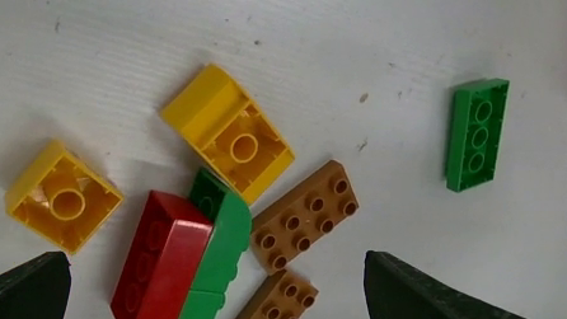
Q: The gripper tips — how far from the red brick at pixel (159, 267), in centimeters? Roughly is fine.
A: 6 centimeters
